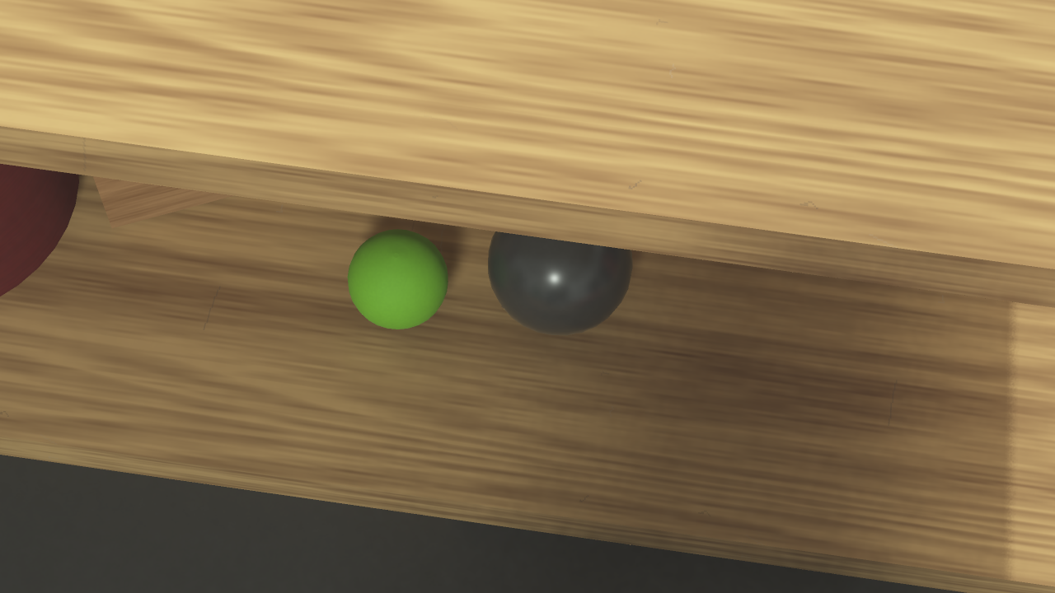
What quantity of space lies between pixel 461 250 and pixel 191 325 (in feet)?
0.260

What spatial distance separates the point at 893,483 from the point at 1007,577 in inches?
1.51

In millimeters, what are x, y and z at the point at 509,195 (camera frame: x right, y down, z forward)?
(-3, -19, 329)

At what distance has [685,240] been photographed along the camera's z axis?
1.097 ft

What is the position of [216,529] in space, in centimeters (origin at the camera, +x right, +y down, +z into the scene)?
(-8.5, 6.4, 48.5)

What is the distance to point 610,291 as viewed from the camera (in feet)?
1.556

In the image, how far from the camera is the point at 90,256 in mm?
506

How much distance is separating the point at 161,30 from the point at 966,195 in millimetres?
157

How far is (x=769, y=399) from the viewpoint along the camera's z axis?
0.492m

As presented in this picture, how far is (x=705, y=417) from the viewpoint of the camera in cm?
48.9

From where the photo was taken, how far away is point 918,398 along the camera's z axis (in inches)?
19.43

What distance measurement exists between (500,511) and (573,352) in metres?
0.051

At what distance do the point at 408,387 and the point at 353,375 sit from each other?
0.052 feet

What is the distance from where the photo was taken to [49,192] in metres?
0.490

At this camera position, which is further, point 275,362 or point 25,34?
point 275,362

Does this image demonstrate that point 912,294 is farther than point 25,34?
Yes

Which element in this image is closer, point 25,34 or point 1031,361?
point 25,34

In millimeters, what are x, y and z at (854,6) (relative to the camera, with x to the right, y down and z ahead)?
(65, -57, 351)

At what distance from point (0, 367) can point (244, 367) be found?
0.067 meters

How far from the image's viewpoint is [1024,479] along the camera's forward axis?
48.3cm

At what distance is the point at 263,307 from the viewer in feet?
1.642
